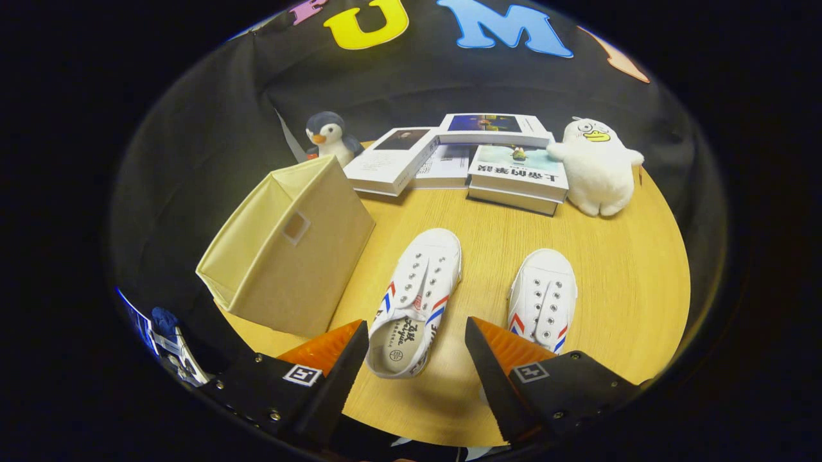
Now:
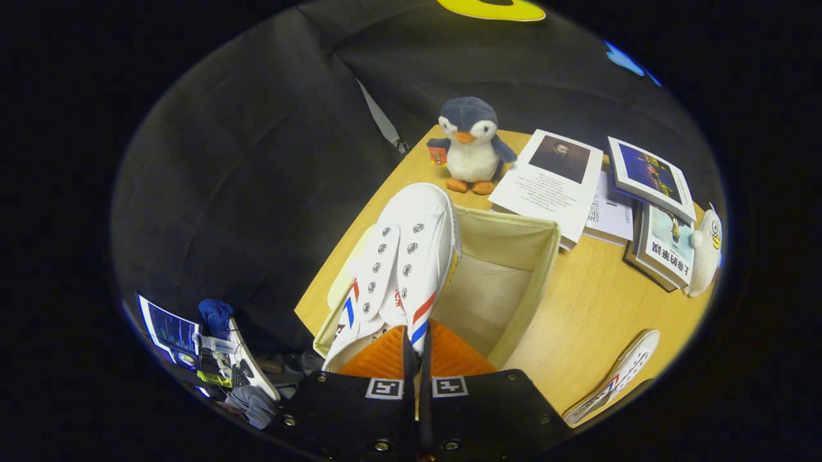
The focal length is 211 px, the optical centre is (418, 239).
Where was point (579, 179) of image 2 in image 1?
[408, 148]
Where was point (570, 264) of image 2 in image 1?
[406, 211]
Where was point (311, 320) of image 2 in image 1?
[220, 301]
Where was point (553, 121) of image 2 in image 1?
[415, 121]
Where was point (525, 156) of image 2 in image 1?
[373, 145]
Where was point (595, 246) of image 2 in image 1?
[434, 194]
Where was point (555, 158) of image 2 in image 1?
[397, 141]
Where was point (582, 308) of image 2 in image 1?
hidden
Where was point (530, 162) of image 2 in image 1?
[375, 148]
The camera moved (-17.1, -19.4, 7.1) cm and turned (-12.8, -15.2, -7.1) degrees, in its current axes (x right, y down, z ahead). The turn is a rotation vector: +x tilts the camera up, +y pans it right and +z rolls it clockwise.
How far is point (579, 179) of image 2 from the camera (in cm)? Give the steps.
Match in image 1: (408, 148)
Lens distortion: too large to triangulate
Depth ~ 28.8 cm
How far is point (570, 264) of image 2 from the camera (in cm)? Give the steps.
Match in image 1: (406, 211)
Lens distortion: too large to triangulate
Depth ~ 29.7 cm
